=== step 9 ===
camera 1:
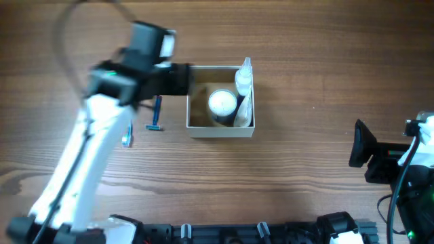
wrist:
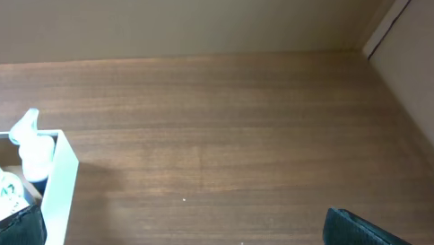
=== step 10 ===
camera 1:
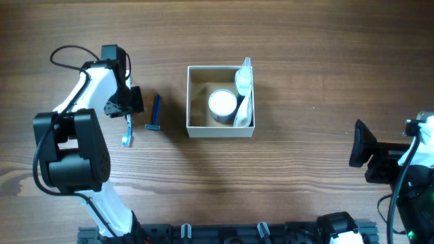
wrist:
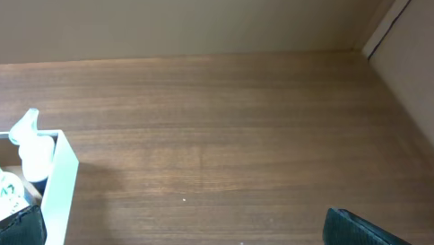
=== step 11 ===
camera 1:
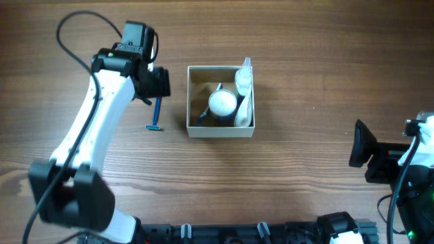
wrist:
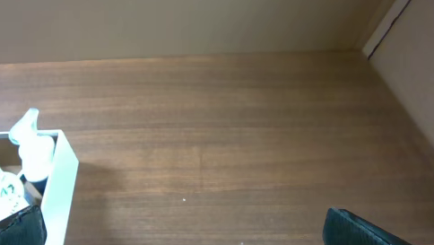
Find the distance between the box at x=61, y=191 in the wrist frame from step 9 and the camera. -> 445 mm
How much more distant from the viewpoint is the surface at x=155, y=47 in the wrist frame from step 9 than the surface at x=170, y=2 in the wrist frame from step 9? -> 96 mm
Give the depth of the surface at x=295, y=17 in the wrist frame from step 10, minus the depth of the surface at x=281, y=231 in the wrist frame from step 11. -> 221 mm
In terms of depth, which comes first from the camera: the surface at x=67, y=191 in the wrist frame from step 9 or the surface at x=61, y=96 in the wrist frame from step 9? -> the surface at x=67, y=191 in the wrist frame from step 9
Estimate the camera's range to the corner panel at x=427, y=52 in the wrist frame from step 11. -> 654 mm
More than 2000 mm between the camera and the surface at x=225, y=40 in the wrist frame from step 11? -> no
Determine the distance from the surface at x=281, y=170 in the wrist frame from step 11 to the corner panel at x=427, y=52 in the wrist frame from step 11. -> 417 mm
